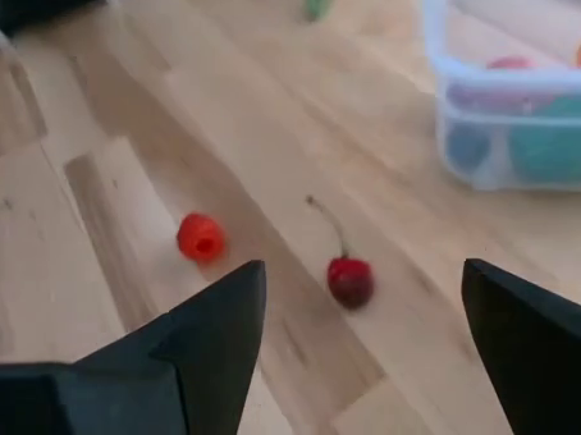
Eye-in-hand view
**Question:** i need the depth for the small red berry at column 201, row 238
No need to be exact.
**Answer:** Depth: 8 inches.

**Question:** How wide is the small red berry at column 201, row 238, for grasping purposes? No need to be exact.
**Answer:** Best guess: 1 inch.

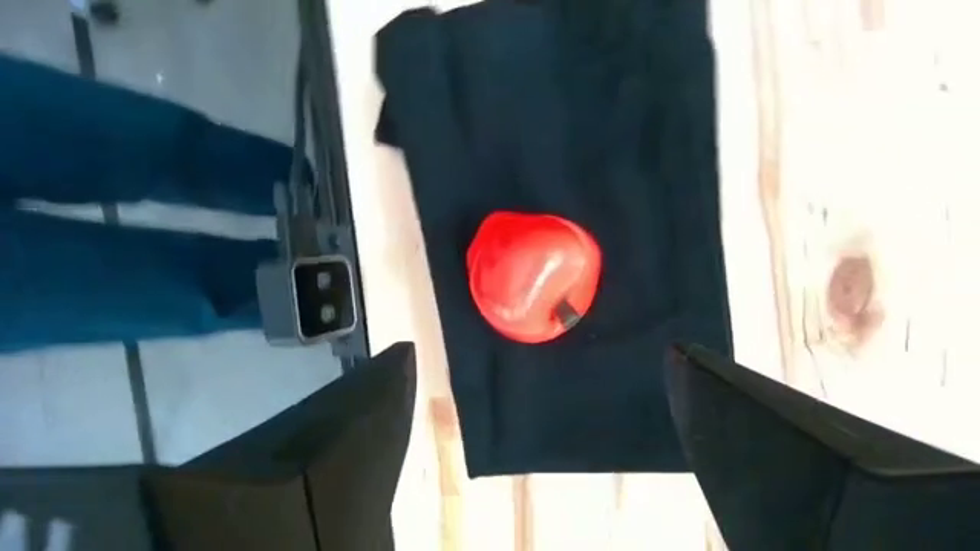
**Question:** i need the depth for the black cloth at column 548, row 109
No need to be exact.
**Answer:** Depth: 9 inches.

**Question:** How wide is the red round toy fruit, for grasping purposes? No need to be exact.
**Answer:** Best guess: 2 inches.

